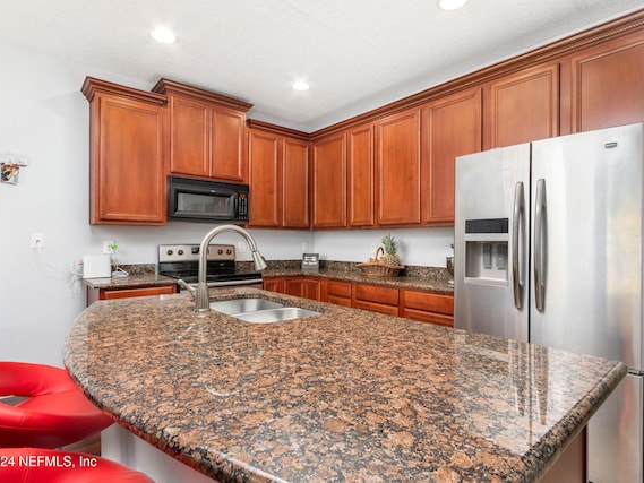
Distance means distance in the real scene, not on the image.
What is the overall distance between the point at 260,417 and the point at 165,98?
10.7 ft

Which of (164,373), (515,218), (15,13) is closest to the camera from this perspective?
(164,373)

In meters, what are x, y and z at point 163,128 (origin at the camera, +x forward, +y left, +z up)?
(3.18, 1.37, 0.99)

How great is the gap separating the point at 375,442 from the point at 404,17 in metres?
2.53

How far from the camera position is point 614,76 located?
202cm

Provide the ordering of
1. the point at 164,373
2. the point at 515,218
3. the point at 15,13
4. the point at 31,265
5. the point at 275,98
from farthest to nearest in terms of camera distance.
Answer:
the point at 275,98 → the point at 31,265 → the point at 15,13 → the point at 515,218 → the point at 164,373

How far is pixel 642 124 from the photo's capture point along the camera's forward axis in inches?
62.8

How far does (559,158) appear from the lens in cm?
185

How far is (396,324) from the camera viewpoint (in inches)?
50.5

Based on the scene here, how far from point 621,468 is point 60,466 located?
2160mm

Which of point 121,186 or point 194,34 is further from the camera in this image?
point 121,186

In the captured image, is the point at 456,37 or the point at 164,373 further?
the point at 456,37

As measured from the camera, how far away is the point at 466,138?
2.72 metres

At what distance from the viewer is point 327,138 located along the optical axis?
4.00 metres

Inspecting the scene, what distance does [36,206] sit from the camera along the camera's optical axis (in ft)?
9.66

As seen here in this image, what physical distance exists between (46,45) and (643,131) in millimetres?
3895

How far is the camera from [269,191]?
3.92 metres

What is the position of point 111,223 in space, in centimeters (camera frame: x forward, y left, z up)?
(299, 171, 15)

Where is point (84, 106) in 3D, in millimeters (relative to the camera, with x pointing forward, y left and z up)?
(3166, 2036, 1157)

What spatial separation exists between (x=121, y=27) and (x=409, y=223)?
257 cm

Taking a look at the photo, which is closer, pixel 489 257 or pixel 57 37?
pixel 489 257

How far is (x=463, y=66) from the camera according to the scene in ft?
9.71

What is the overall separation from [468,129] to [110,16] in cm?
257
